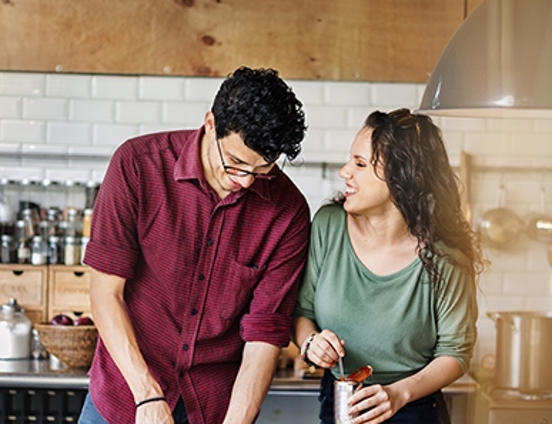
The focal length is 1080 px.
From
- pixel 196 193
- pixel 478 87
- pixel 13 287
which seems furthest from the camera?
pixel 13 287

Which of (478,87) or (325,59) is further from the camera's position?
(325,59)

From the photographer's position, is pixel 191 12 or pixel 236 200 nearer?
pixel 236 200

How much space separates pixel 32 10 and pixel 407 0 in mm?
1678

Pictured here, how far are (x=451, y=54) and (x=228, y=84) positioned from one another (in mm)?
599

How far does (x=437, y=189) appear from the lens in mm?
2776

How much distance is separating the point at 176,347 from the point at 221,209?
1.25 ft

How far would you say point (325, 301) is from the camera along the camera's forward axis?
2.83 metres

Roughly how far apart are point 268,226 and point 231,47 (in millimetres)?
2210

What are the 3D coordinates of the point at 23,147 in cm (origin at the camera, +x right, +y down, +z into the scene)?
(-113, -29, 491)

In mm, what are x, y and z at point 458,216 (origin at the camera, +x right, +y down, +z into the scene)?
(485, 11, 2870)

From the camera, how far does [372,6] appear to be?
16.1 feet

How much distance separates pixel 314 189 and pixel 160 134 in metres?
2.09

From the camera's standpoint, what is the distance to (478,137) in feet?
15.9

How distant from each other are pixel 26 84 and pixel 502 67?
14.8 feet

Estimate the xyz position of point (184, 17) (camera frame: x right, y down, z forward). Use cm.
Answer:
(-41, -87, 492)

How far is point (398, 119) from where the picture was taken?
2804mm

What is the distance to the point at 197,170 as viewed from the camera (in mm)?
2796

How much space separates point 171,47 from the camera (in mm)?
4923

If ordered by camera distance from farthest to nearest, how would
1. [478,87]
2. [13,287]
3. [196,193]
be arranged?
[13,287]
[196,193]
[478,87]

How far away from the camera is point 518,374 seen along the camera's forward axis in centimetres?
413

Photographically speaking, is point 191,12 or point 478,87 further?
point 191,12

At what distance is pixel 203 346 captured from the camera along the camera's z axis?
283cm
